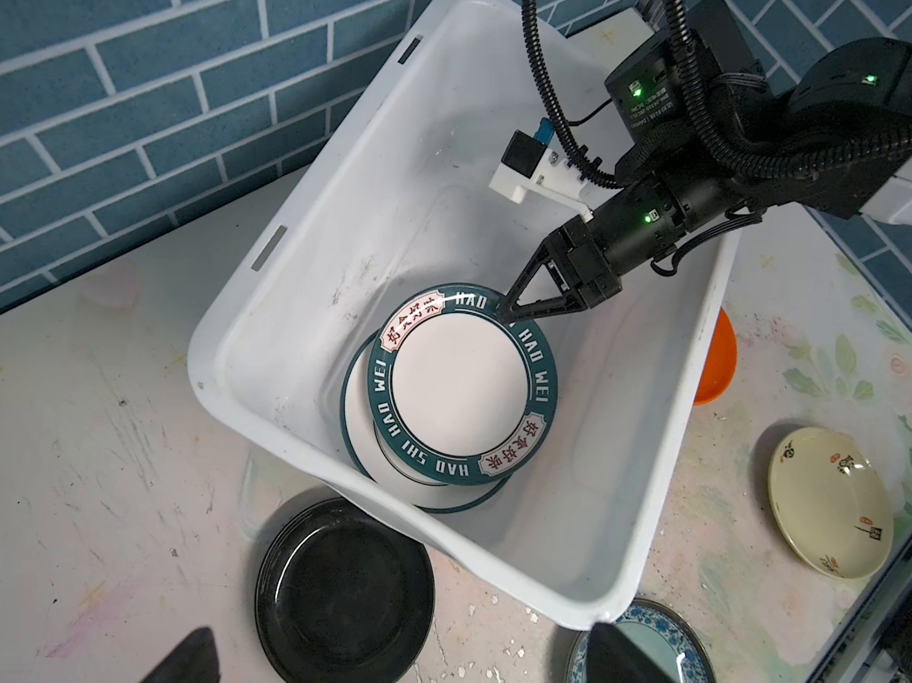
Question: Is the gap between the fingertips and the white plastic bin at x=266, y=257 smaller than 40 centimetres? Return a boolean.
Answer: true

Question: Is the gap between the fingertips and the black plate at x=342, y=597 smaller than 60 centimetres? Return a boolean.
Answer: true

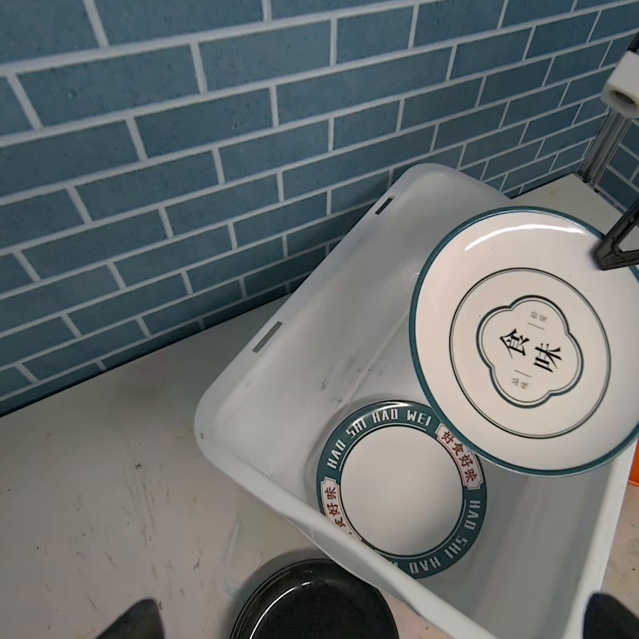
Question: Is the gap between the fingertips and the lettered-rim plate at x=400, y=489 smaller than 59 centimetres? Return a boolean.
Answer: true

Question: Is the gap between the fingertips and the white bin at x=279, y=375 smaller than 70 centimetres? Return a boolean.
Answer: true

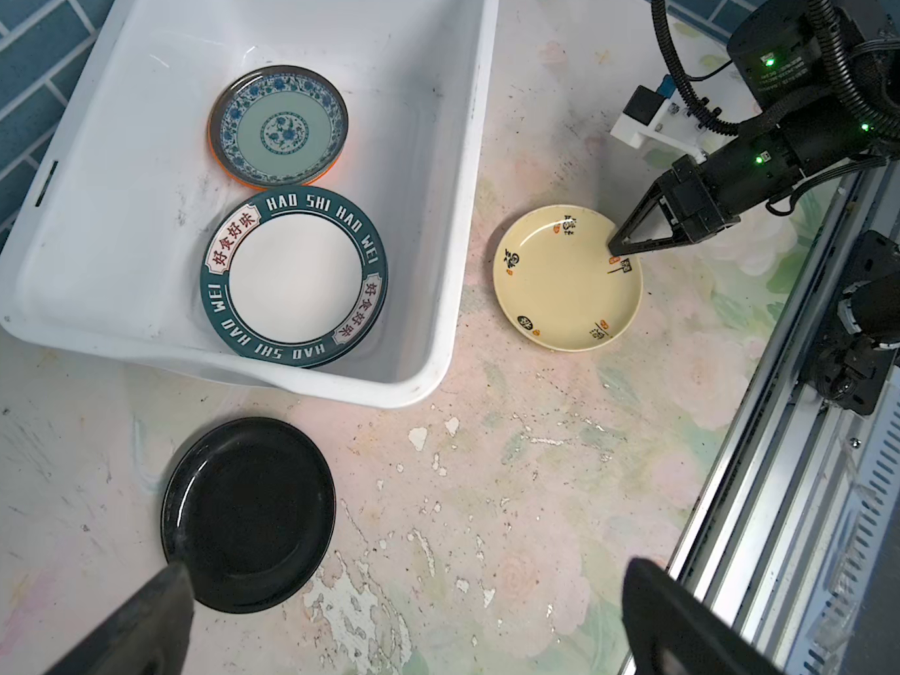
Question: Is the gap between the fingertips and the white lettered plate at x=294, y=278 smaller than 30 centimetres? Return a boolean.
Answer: false

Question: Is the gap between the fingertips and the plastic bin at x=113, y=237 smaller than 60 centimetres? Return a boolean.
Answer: true

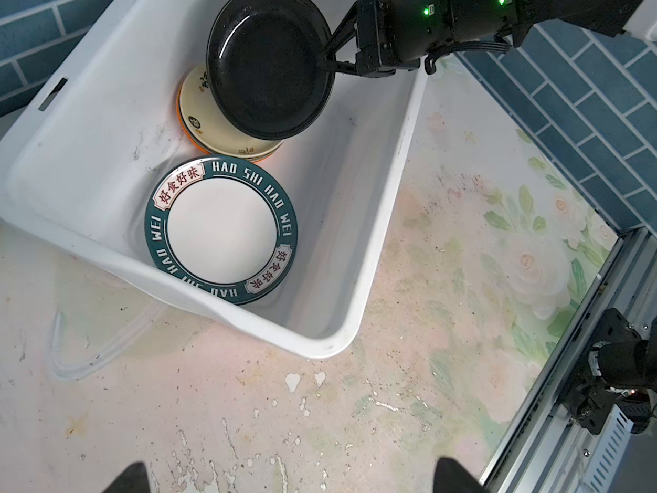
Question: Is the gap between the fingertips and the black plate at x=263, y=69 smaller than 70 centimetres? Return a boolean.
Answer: true

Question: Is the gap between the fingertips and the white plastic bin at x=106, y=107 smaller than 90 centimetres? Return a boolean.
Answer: true

